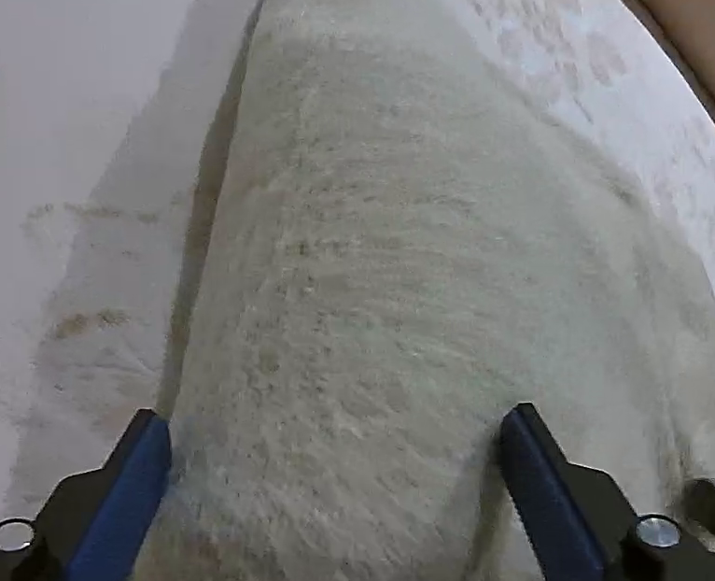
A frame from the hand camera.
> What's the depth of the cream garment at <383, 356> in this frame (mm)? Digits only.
121
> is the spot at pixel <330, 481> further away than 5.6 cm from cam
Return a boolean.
True
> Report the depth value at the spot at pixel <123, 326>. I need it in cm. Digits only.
15
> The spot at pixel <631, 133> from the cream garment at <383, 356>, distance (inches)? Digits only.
15
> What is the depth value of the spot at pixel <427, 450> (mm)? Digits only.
117
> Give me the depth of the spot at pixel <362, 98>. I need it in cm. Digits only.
15
